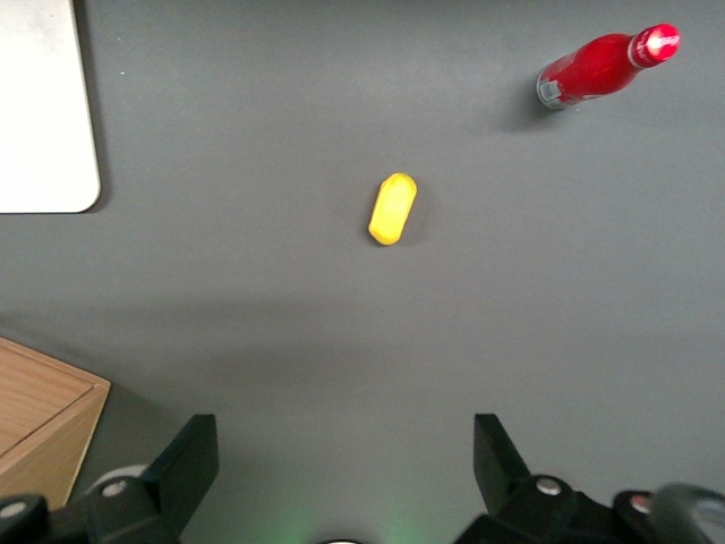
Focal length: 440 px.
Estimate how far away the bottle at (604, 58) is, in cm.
39.2
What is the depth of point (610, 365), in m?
0.586
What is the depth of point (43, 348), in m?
0.561
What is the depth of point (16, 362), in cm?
52.6
